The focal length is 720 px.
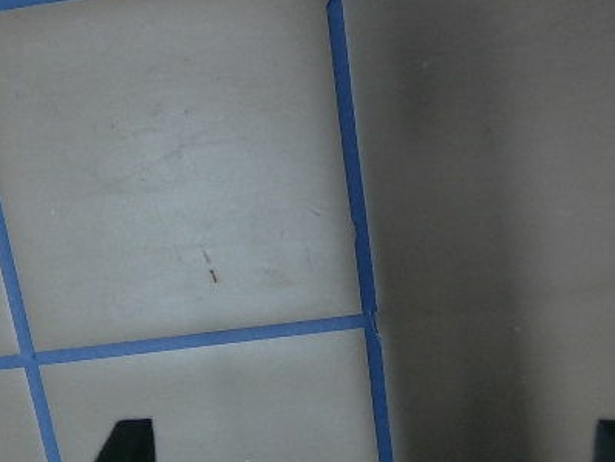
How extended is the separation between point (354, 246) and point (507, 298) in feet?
0.361

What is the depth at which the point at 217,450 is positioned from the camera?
529mm

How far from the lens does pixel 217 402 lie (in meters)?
0.519

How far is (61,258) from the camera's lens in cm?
49.3

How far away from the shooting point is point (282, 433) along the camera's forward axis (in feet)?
1.720

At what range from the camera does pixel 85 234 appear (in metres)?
0.487

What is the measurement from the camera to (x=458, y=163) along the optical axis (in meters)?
0.467

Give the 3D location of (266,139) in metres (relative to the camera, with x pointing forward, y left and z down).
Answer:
(0.466, 0.027, -0.059)

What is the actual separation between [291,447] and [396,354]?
0.341 ft

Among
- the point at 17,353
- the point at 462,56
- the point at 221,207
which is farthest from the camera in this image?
the point at 17,353

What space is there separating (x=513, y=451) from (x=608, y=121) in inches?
9.48

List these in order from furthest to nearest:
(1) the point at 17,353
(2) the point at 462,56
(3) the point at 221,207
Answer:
(1) the point at 17,353, (3) the point at 221,207, (2) the point at 462,56

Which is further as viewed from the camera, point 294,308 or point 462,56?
point 294,308

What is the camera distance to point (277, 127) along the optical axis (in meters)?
0.464

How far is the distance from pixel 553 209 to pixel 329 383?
0.194 meters

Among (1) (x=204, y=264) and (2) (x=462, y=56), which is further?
(1) (x=204, y=264)

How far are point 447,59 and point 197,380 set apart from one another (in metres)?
0.278

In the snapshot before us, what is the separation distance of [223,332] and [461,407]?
6.90 inches

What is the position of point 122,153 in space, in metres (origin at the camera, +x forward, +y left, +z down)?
(0.471, 0.121, -0.051)

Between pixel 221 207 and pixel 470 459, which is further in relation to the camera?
pixel 470 459

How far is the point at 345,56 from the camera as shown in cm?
45.0

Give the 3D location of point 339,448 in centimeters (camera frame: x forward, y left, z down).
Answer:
(52.6, -2.3, 15.7)

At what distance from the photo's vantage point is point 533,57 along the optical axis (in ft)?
1.468
